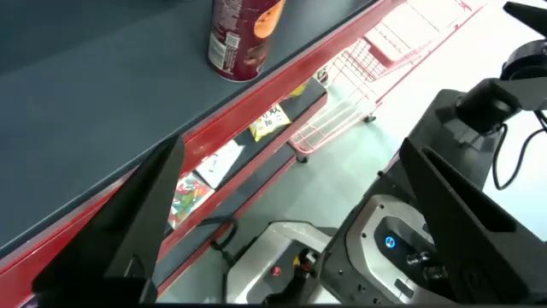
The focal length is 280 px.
Prompt: From the cart near x=359, y=94, how far is the maroon can near x=244, y=38?
[A] 56.3 in
[B] 35.5 in
[C] 22.3 in
[D] 14.1 in
Response: A

Prompt: Identify the one closer to the camera: the cart near x=359, y=94 or the maroon can near x=244, y=38.
[A] the maroon can
[B] the cart
Response: A

Prompt: Looking at this photo, would you say point x=328, y=174 is nearer to the camera than point x=137, y=77?
[A] No
[B] Yes
Response: A

Prompt: distance from camera to point x=507, y=102?
[A] 17.6 in
[B] 35.6 in
Response: A

